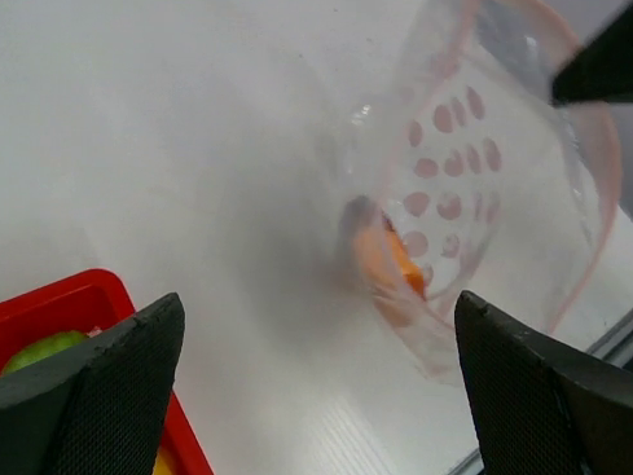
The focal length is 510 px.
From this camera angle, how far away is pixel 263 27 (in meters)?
0.642

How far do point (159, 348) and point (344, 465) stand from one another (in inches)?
13.93

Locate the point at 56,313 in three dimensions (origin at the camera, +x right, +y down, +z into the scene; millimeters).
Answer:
(-189, 55, 365)

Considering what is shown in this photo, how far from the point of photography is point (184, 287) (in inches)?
18.13

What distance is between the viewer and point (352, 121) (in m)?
0.612

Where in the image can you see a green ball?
(48, 350)

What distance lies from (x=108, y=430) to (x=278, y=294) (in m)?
0.387

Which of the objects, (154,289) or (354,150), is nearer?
(154,289)

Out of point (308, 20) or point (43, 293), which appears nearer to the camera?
point (43, 293)

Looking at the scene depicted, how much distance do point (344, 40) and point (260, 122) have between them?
19.6cm

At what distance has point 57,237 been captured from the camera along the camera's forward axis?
0.449m

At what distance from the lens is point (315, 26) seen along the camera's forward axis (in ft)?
2.199

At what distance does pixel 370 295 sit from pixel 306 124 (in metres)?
0.215

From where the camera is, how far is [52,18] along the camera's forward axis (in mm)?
560

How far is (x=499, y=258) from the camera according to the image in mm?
579

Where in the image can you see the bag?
(488, 175)

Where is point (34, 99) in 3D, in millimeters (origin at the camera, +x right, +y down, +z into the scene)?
(-285, -140, 508)

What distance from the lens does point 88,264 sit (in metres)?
0.446

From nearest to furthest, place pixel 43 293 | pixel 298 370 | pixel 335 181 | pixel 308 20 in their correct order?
1. pixel 43 293
2. pixel 298 370
3. pixel 335 181
4. pixel 308 20
